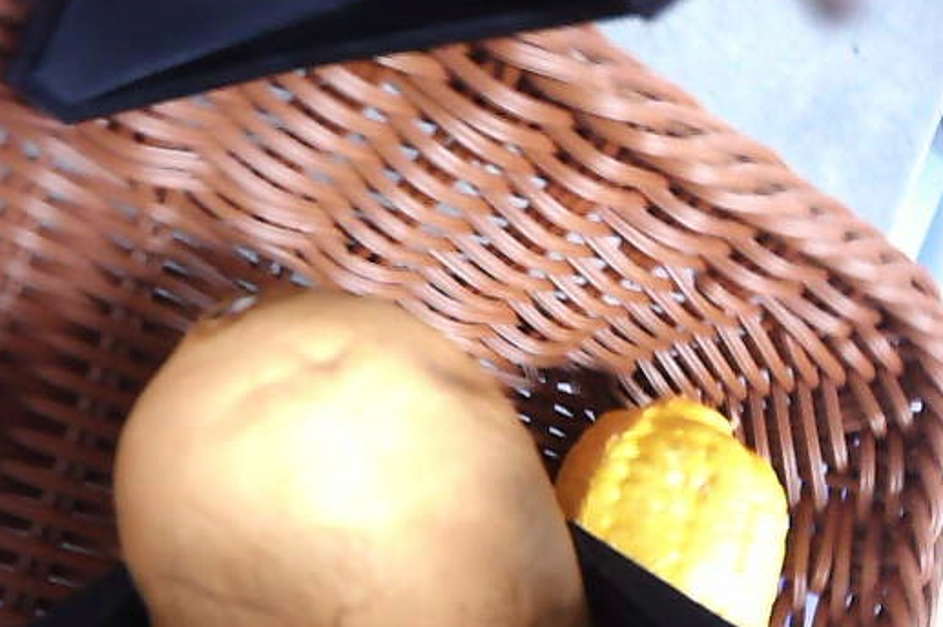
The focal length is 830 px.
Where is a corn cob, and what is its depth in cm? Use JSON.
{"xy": [679, 509], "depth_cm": 18.1}
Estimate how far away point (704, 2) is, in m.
0.317
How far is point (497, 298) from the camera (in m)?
0.210
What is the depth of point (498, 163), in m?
0.189
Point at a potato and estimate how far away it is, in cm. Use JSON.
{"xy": [347, 582], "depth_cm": 8.9}
